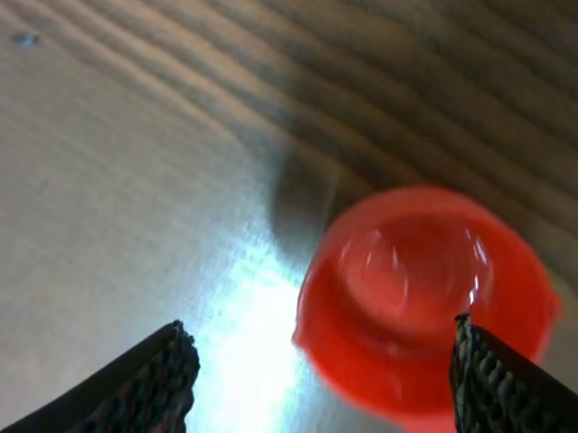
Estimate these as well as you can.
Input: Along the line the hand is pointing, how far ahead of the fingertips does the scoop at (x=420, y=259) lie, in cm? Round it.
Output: 3 centimeters.
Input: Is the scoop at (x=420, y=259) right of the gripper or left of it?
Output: My answer: right.
